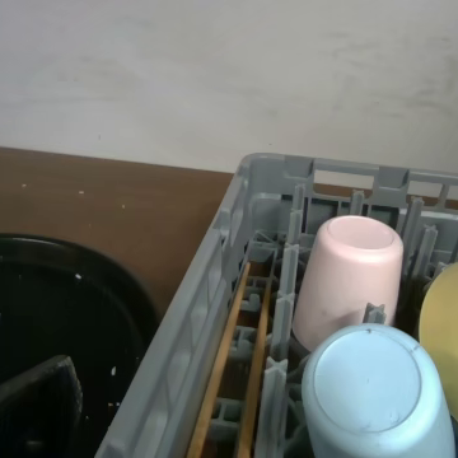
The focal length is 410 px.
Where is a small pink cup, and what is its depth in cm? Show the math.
Position in the image: (351, 275)
Edges: (304, 277), (396, 295)
Span in pixels = sqrt((396 - 304)**2 + (295 - 277)**2) = 94 px
Actual span ~ 6.1 cm
Depth = focal length * actual span / span in pixels = 410 * 6.1 / 94 = 26.6 cm
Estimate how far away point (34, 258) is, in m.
0.393
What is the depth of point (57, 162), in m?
0.622
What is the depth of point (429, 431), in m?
0.177
